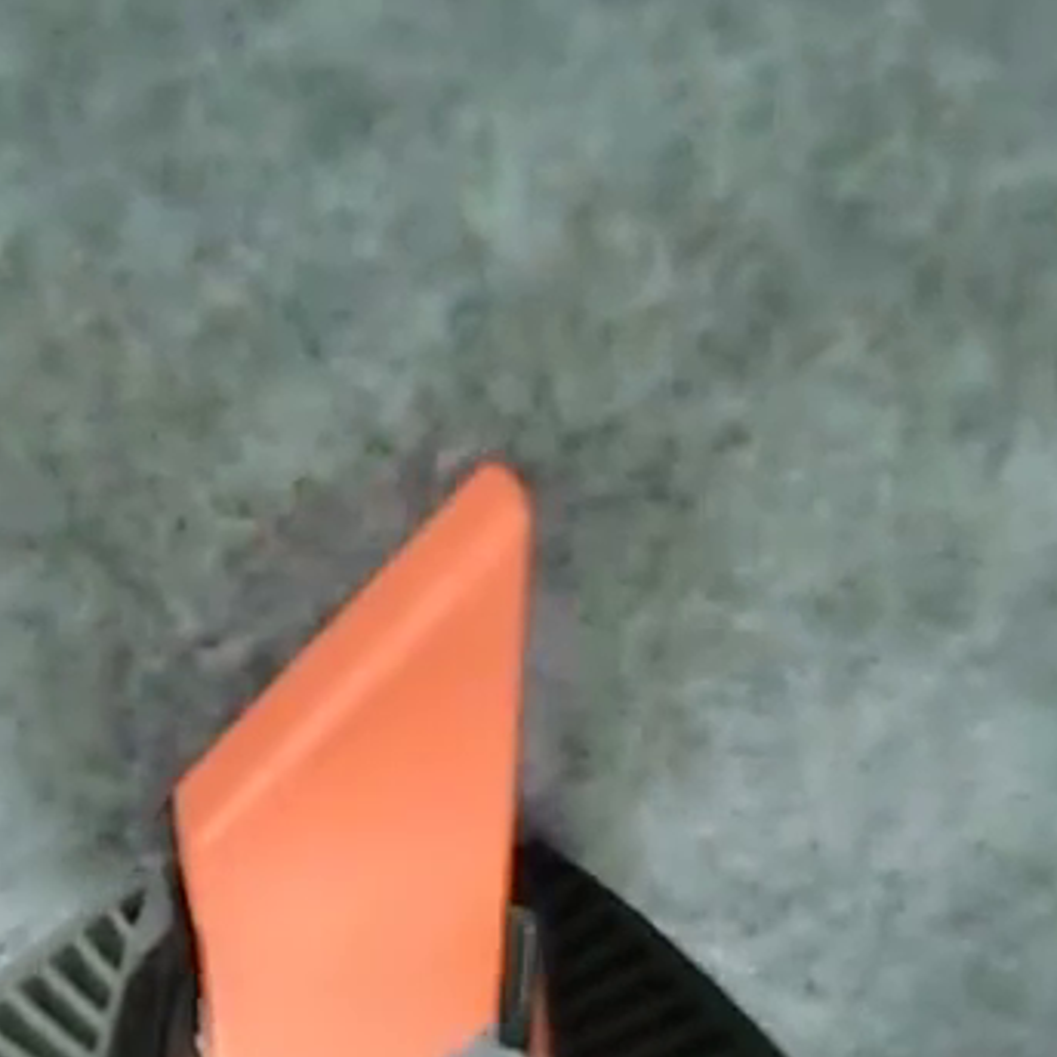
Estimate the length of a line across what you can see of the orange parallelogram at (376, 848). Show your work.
True span ~ 2.6 cm
Edge pixels: (177, 837), (513, 857)
Span in pixels = sqrt((513 - 177)**2 + (857 - 837)**2) = 337 px
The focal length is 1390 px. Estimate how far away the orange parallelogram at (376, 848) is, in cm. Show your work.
Distance = focal length * true span / span in pixels = 1390 * 2.6 / 337 = 10.7 cm
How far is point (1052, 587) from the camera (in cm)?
10.5
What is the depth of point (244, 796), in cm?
10.2
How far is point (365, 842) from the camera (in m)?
0.106
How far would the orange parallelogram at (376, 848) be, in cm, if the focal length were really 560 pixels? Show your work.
Distance = focal length * true span / span in pixels = 560 * 2.6 / 337 = 4.3 cm
